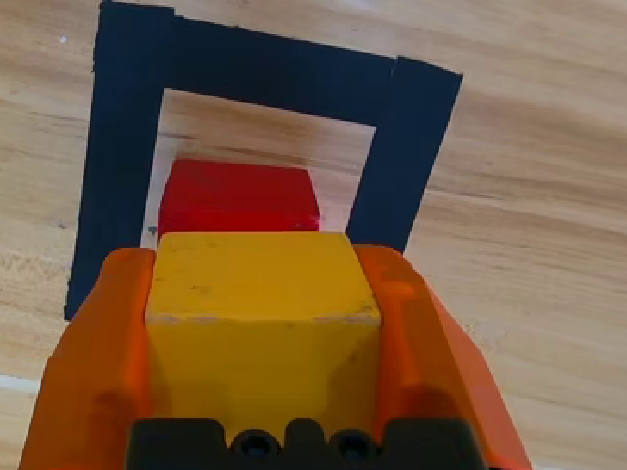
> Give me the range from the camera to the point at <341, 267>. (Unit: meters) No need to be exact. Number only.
0.13
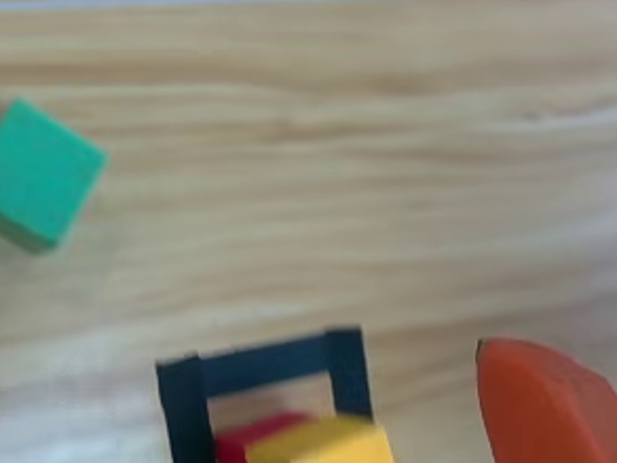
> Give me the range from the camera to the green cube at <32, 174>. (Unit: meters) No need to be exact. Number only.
0.29
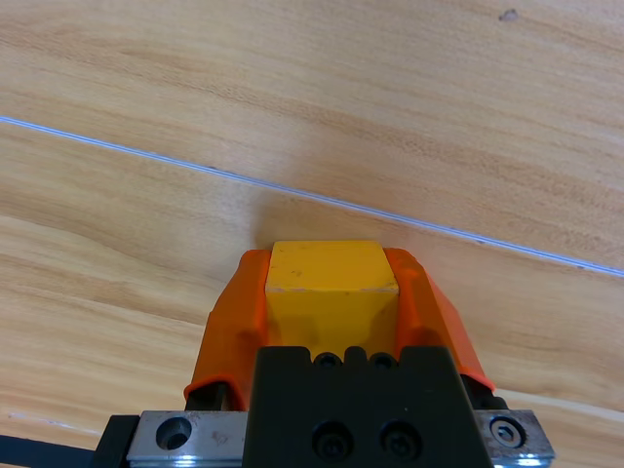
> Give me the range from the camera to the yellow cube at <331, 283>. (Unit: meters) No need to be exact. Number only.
0.11
